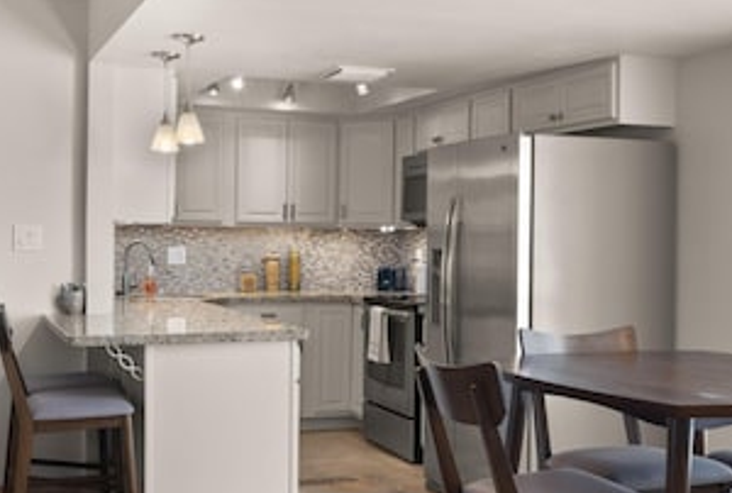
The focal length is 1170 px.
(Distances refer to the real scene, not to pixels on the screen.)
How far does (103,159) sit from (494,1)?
7.40ft

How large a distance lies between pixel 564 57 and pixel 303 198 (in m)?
2.99

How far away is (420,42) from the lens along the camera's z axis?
495 cm

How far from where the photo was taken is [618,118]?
200 inches

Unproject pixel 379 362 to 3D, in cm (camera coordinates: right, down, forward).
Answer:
(8, 69, 696)

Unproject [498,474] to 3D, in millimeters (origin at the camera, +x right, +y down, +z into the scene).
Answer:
(289, 497, 2502)

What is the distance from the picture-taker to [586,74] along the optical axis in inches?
208

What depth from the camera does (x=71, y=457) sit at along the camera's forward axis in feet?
18.5

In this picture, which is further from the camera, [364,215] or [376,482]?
[364,215]

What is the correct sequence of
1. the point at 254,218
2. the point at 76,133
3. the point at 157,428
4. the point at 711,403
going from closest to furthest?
the point at 711,403
the point at 157,428
the point at 76,133
the point at 254,218

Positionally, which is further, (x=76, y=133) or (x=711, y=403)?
(x=76, y=133)

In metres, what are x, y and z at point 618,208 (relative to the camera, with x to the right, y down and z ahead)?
(1.11, -0.17, 5.09)

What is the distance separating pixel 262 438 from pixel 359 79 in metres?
2.08

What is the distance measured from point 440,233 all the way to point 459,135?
102 cm

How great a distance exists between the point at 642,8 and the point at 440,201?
1.90m

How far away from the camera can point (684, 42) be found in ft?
15.5

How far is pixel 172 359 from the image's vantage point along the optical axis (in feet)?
14.7

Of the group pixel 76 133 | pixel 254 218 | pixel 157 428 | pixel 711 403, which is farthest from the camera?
pixel 254 218

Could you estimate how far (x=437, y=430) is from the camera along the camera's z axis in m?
2.89

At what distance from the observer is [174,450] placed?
14.7ft

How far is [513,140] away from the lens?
16.6 ft

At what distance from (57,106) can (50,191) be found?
39 centimetres

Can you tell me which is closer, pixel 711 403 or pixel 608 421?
pixel 711 403
